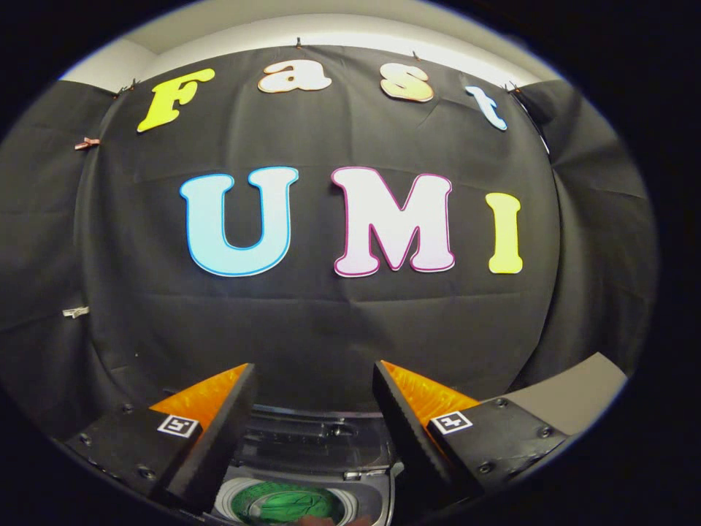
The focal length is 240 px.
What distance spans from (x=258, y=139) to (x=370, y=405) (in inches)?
38.93

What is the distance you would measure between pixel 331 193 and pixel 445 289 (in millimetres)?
443

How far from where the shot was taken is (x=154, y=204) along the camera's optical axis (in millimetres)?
516

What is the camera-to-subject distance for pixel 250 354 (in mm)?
585

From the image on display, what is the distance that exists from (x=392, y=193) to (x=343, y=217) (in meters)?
0.16

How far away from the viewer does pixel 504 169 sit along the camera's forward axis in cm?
66.9

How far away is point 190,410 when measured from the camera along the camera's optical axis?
69 millimetres

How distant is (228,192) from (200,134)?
271 millimetres

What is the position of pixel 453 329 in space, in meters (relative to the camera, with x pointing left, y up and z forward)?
(-0.327, -0.231, 0.675)

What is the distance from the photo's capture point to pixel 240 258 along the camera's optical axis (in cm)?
57.7

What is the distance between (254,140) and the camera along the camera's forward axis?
1.833ft

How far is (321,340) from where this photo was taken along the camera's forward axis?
2.019 ft

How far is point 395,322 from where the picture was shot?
0.64 m

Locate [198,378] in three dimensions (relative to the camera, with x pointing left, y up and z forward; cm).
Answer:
(46.5, -42.2, 55.8)

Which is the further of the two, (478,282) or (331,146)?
(478,282)

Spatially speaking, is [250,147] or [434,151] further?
[434,151]

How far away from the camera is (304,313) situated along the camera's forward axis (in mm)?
608

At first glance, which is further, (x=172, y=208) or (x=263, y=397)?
(x=263, y=397)

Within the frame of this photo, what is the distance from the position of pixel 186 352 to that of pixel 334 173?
741 mm

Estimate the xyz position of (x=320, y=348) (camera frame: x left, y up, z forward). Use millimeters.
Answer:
(78, -270, 615)

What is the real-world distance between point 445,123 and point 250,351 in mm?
1030
